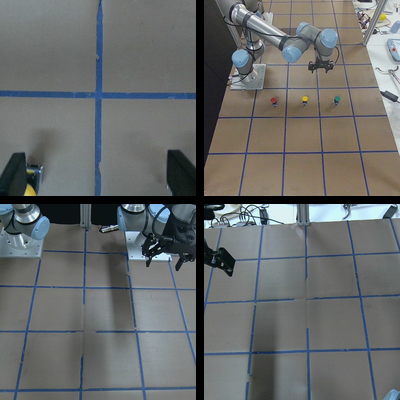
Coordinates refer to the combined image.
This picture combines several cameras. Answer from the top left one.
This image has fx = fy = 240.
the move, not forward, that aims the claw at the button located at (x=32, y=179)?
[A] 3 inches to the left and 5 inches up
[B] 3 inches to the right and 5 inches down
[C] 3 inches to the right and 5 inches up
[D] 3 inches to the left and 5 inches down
[D]
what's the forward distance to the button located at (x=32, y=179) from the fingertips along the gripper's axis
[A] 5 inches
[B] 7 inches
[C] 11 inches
[B]
